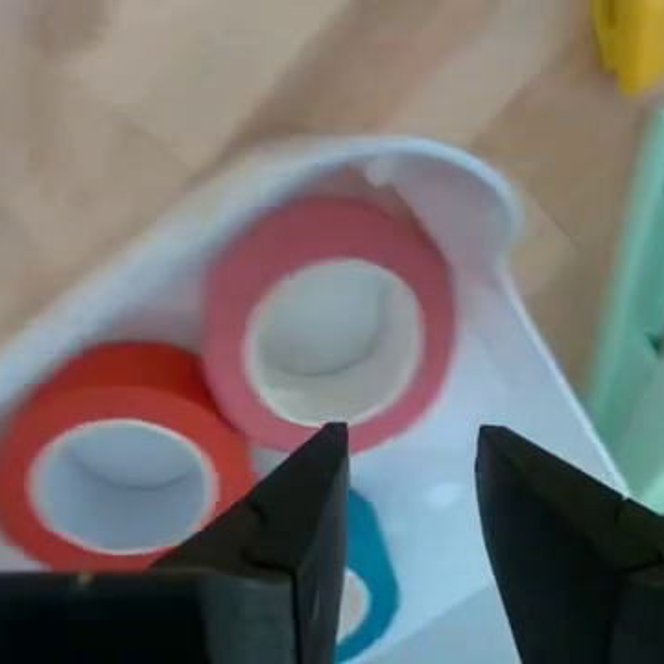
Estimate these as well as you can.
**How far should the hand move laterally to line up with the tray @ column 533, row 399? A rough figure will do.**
My estimate is 4cm right.

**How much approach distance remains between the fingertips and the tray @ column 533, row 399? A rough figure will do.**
7cm from the fingertips.

